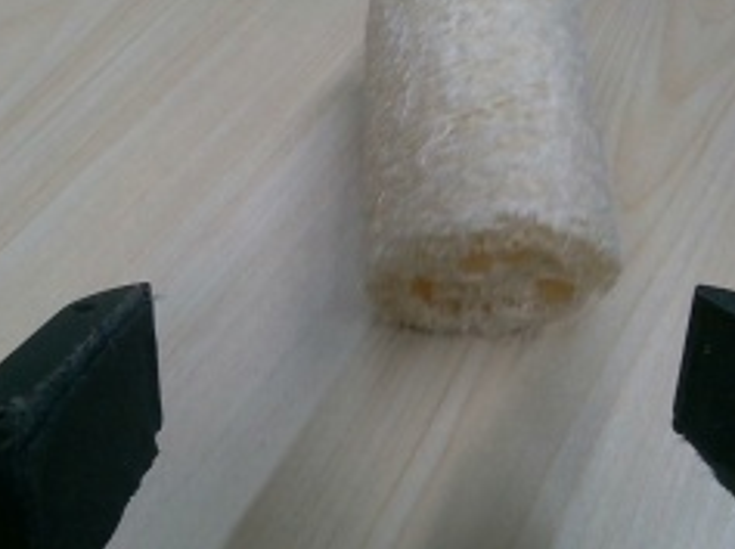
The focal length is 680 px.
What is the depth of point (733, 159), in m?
0.176
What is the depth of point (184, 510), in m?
0.128
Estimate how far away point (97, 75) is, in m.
0.184
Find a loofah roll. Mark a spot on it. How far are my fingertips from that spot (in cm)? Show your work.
Where the fingertips would meet: at (417, 324), depth ≈ 11.4 cm
Loofah roll: at (488, 125), depth ≈ 11.7 cm
Forward = object depth - fingertip depth = 11.7 - 11.4 = 0.3 cm
Right of the fingertips ≈ 1.3 cm
Down from the fingertips ≈ -3.4 cm
Straight-line distance = √(forward² + right² + down²) = √(0.3² + 1.3² + (-3.4)²) = 3.7 cm
